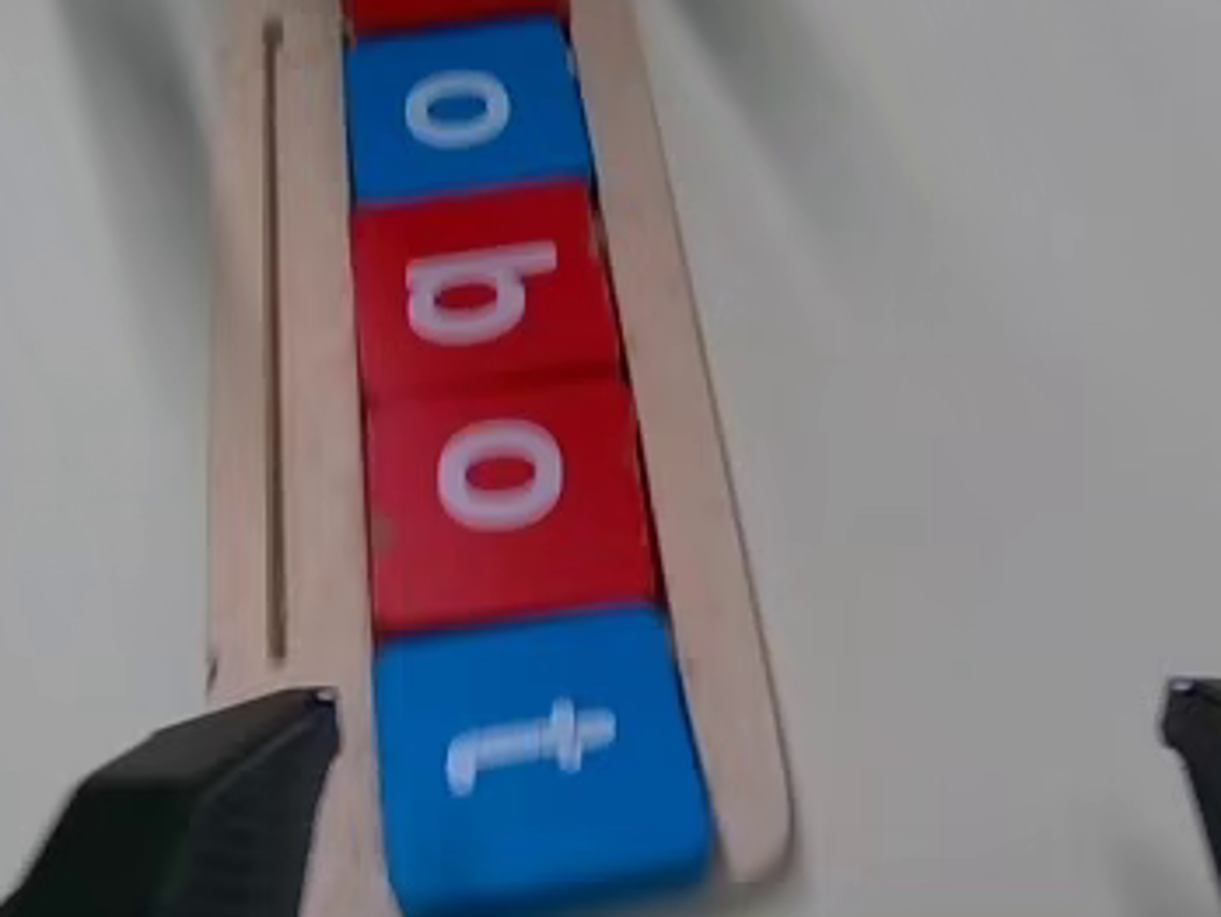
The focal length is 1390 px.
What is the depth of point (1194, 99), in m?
0.191
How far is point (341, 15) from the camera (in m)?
0.193
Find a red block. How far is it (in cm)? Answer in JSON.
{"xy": [502, 495], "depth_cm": 15.2}
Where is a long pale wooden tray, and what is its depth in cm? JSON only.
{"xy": [292, 617], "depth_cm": 15.3}
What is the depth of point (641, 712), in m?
0.140
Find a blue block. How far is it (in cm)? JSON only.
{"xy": [540, 768], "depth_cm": 13.7}
